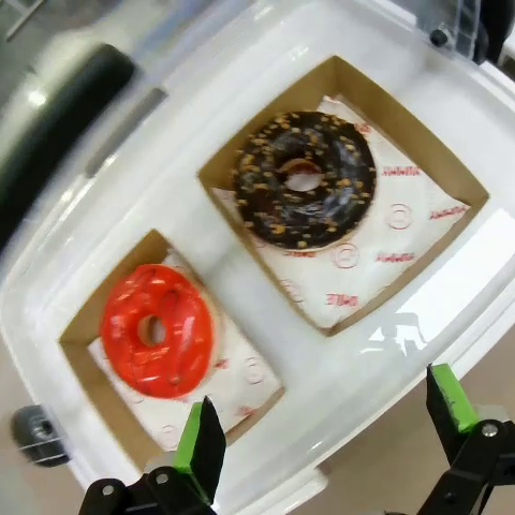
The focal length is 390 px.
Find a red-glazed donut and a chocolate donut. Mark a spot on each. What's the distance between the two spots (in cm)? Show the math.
Red-glazed donut: at (167, 369), depth: about 24.1 cm
Chocolate donut: at (294, 220), depth: about 23.5 cm
Gap in the image plane: about 12.6 cm
Depth gap = 24.1 - 23.5 = 0.6 cm
Straight-line distance = sqrt(gap in the image plane^2 + depth gap^2) = sqrt(12.6^2 + 0.6^2) = 12.6 cm
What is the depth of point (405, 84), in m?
0.245
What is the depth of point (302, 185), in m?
0.253
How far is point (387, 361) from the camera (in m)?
0.230
